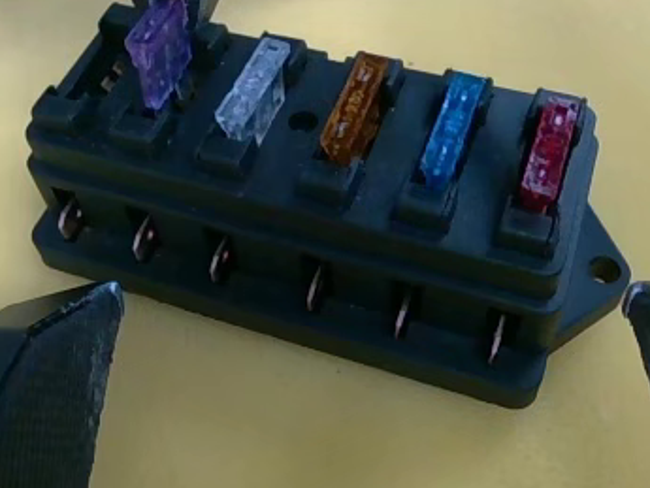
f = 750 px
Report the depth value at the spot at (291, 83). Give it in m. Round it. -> approximately 0.13 m
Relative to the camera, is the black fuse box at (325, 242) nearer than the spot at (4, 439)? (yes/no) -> no
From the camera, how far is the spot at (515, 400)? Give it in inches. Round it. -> approximately 5 in
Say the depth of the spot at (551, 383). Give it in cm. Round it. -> approximately 13 cm
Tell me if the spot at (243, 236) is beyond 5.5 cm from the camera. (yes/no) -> yes
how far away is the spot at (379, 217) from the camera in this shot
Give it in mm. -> approximately 118 mm
